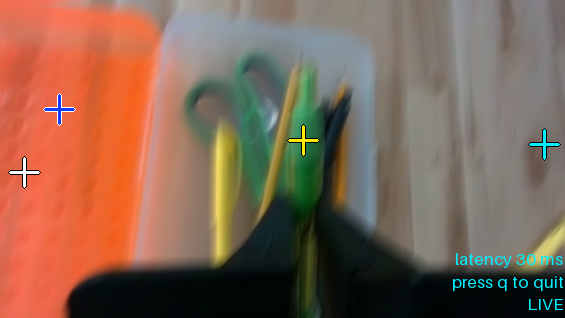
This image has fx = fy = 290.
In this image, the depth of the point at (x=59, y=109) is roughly 0.191 m.
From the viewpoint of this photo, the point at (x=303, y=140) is 0.093 m away.
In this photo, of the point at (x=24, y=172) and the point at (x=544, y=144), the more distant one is the point at (x=544, y=144).
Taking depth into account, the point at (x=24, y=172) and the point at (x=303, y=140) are 0.196 m apart.
